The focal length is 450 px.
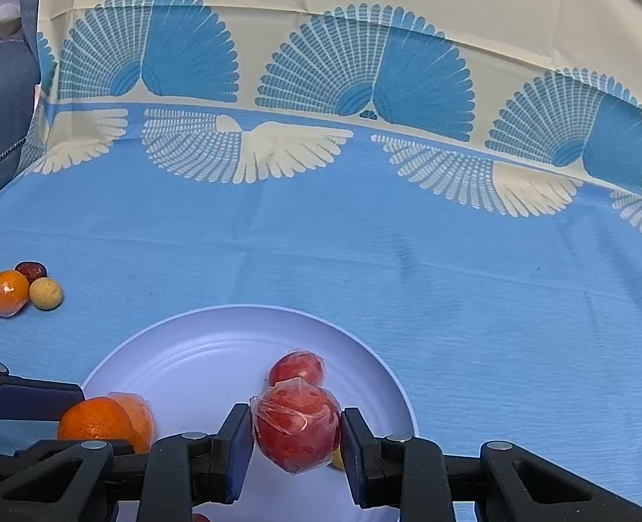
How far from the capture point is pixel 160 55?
54.2 centimetres

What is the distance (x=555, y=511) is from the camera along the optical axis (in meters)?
0.06

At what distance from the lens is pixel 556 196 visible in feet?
1.69

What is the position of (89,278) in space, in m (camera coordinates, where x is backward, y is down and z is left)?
(-0.360, 0.011, 0.201)

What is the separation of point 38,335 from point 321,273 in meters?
0.24

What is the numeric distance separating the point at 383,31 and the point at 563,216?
312 mm

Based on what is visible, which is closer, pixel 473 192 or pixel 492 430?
pixel 492 430

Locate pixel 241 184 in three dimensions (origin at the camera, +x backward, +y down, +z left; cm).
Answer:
(-48.1, -8.3, 8.4)

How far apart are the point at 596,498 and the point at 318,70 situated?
0.57 m

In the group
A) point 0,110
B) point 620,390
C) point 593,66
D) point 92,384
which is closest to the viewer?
point 92,384

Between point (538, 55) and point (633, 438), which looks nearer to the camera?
point (633, 438)

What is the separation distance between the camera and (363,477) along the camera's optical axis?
3.69 inches

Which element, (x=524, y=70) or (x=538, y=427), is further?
(x=524, y=70)

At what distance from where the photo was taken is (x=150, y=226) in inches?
16.55

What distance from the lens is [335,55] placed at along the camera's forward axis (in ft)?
1.76

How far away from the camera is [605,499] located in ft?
0.19

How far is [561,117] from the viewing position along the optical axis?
0.54m

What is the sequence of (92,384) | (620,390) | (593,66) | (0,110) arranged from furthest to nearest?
(593,66) > (0,110) > (620,390) > (92,384)

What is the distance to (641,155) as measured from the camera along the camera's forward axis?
54.2 centimetres

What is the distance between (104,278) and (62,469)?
318 millimetres

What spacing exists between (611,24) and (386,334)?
1.769 ft

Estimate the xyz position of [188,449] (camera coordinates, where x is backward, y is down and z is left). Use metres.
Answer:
(-0.093, 0.042, 0.030)

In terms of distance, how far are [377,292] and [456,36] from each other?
370 mm
